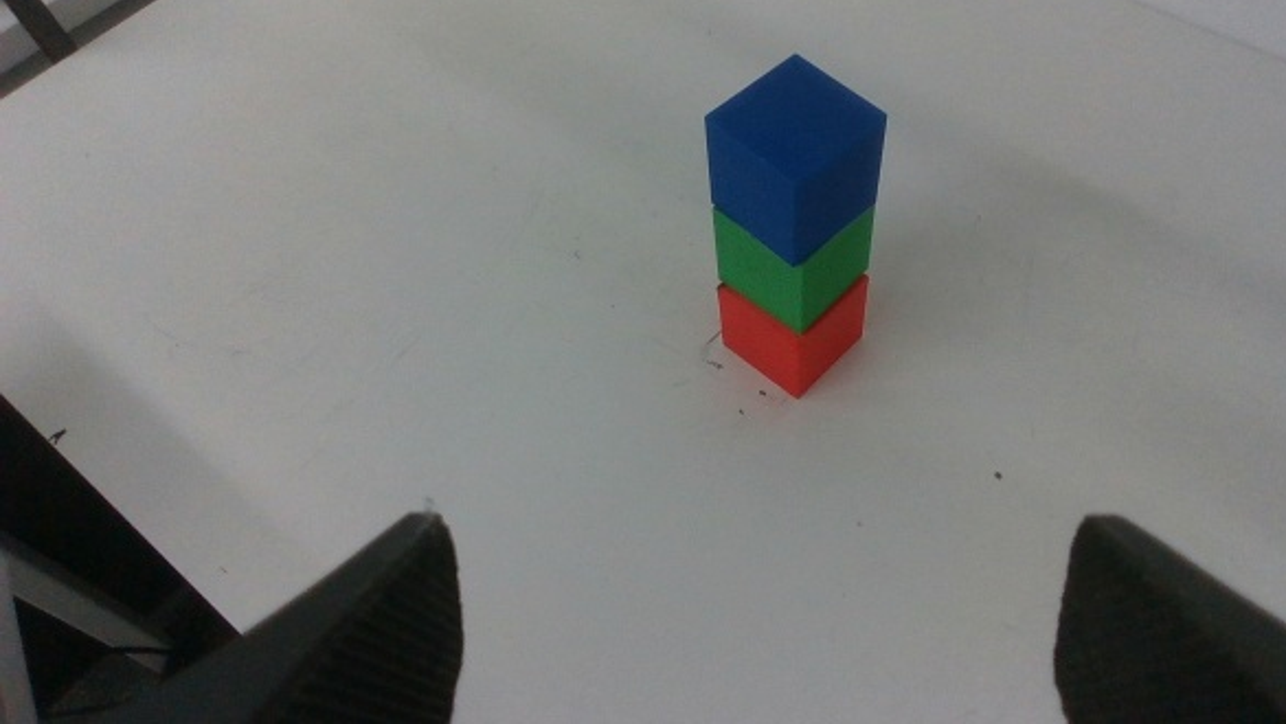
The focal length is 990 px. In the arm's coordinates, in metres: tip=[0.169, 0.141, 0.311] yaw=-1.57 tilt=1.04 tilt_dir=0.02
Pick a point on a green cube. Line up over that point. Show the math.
Green cube: pixel (793, 292)
Where the gripper would land: below the picture
Error right in the picture ~ 0.025 m
Error up in the picture ~ 0.227 m
Picture right, in the arm's axes = (cos(yaw), sin(yaw)) = (cos(-1.57), sin(-1.57)) = (0.001, -1.000)
Picture up, in the arm's axes = (-sin(yaw), cos(yaw)) = (1.000, 0.001)
Move = error right * picture right + error up * picture up = 0.025 * (0.001, -1.000) + 0.227 * (1.000, 0.001) = (0.227, -0.025) m
Goal = tip + move = (0.169, 0.141) + (0.227, -0.025) = (0.396, 0.116) m
Distance to move = sqrt(0.227**2 + (-0.025)**2) = 0.228 m
Lined up to begin with (within 0.02 m)? 0.228 >= 0.02, so no
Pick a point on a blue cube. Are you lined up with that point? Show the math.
Blue cube: pixel (797, 130)
Where the gripper would land: below the picture
Error right in the picture ~ 0.024 m
Error up in the picture ~ 0.238 m
Picture right, in the arm's axes = (cos(yaw), sin(yaw)) = (cos(-1.57), sin(-1.57)) = (0.001, -1.000)
Picture up, in the arm's axes = (-sin(yaw), cos(yaw)) = (1.000, 0.001)
Move = error right * picture right + error up * picture up = 0.024 * (0.001, -1.000) + 0.238 * (1.000, 0.001) = (0.238, -0.024) m
Goal = tip + move = (0.169, 0.141) + (0.238, -0.024) = (0.407, 0.117) m
Distance to move = sqrt(0.238**2 + (-0.024)**2) = 0.239 m
Lined up (within 0.02 m)? 0.239 >= 0.02, so no
